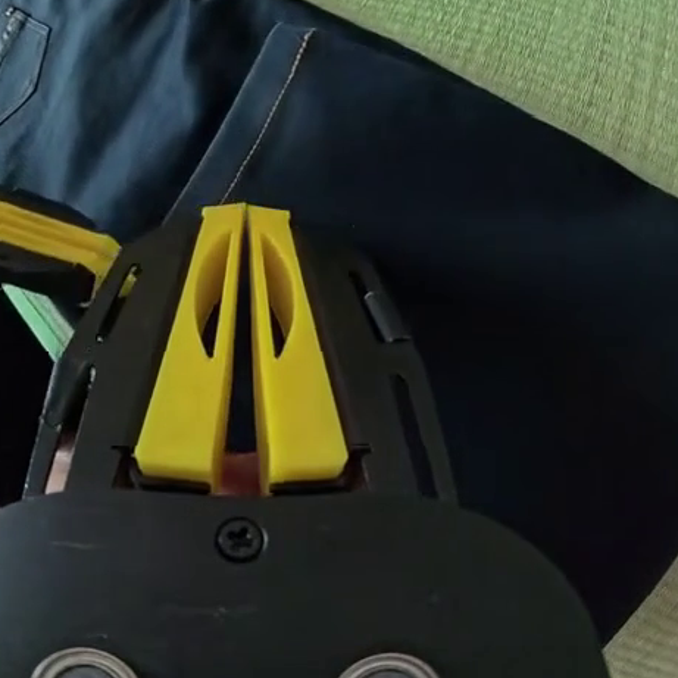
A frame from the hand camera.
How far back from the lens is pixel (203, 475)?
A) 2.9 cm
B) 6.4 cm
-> B
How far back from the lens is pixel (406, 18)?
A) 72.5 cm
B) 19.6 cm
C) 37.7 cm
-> B
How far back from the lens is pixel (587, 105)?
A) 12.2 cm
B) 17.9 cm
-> B
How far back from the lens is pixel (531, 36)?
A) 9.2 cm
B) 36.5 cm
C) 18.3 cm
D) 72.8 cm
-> C
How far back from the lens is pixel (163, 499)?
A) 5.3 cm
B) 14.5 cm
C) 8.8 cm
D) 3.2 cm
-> A
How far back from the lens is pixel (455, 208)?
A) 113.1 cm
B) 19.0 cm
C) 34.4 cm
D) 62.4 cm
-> B
